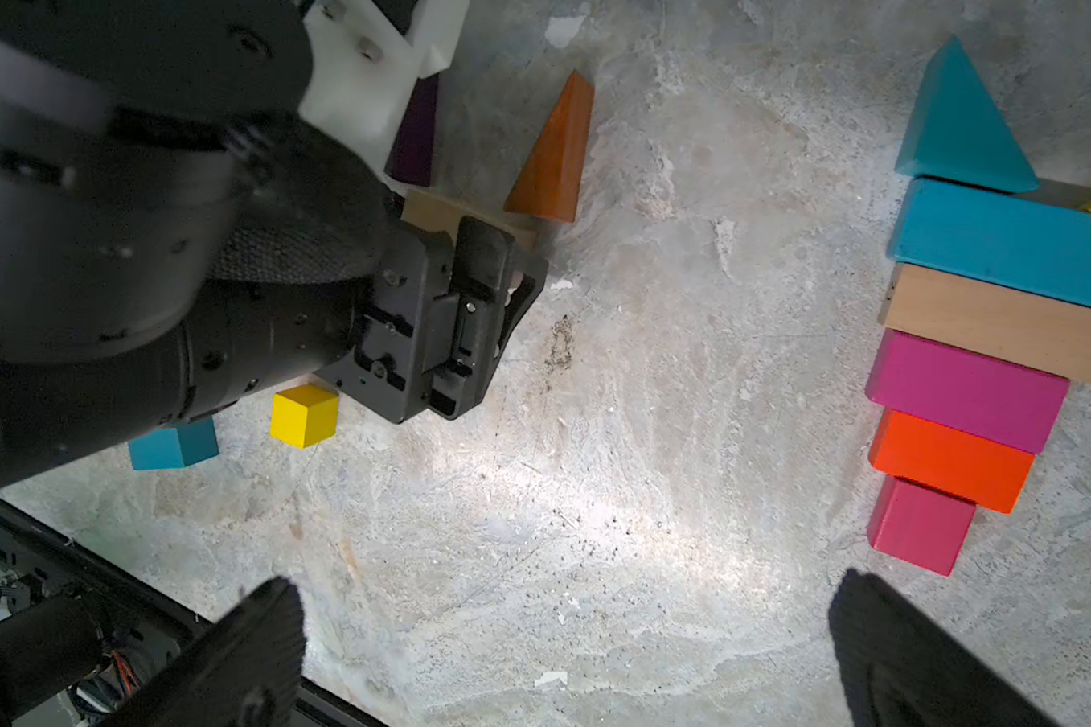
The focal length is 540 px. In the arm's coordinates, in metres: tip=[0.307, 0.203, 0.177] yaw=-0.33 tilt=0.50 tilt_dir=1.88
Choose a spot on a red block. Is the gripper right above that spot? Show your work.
Red block: at (918, 527)
Going straight down, the gripper lands at: (673, 431)
Error right in the picture ≈ 0.098 m
Error up in the picture ≈ -0.028 m
Picture right, in the arm's axes = (cos(yaw), sin(yaw)) = (cos(-0.33), sin(-0.33)) = (0.946, -0.324)
Picture up, in the arm's axes = (-sin(yaw), cos(yaw)) = (0.324, 0.946)
Move = error right × picture right + error up × picture up = 0.098 × (0.946, -0.324) + (-0.028) × (0.324, 0.946) = (0.084, -0.058) m
Goal = tip + move = (0.307, 0.203) + (0.084, -0.058) = (0.391, 0.145) m
Length of the move = √(0.084² + (-0.058)²) = 0.102 m
Lined up (within 0.02 m)? 0.102 ≥ 0.02, so no
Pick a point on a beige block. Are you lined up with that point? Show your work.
Beige block: at (1068, 339)
Going straight down, the gripper lands at: (673, 431)
Error right in the picture ≈ 0.144 m
Error up in the picture ≈ 0.044 m
Picture right, in the arm's axes = (cos(yaw), sin(yaw)) = (cos(-0.33), sin(-0.33)) = (0.946, -0.324)
Picture up, in the arm's axes = (-sin(yaw), cos(yaw)) = (0.324, 0.946)
Move = error right × picture right + error up × picture up = 0.144 × (0.946, -0.324) + 0.044 × (0.324, 0.946) = (0.150, -0.005) m
Goal = tip + move = (0.307, 0.203) + (0.150, -0.005) = (0.457, 0.198) m
Length of the move = √(0.150² + (-0.005)²) = 0.150 m
Lined up (within 0.02 m)? 0.150 ≥ 0.02, so no
